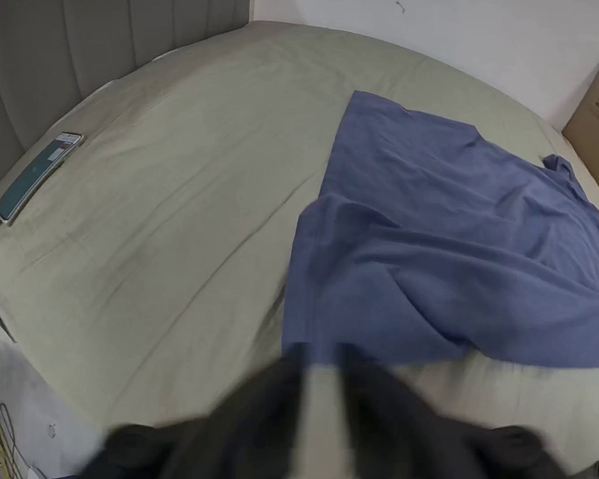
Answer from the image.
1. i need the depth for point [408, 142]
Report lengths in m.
0.298 m
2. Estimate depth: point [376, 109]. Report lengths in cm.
33.8 cm
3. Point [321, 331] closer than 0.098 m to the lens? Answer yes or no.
no
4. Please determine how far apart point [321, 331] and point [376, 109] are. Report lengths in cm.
32.8 cm
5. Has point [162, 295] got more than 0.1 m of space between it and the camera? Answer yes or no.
yes
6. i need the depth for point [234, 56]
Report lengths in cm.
44.7 cm
